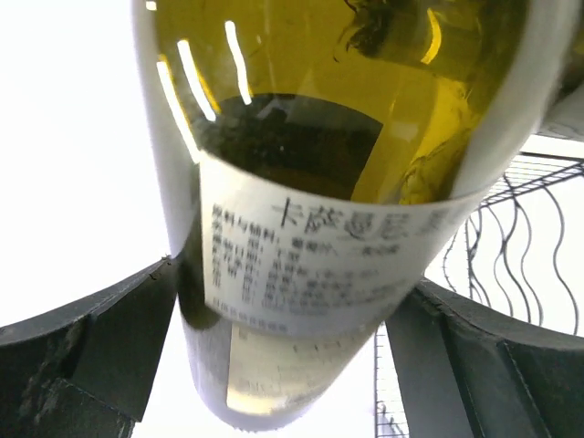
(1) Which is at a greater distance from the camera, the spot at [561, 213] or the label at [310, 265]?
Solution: the spot at [561, 213]
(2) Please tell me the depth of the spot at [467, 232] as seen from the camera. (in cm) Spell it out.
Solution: fifty-one centimetres
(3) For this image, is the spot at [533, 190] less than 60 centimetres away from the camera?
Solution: yep
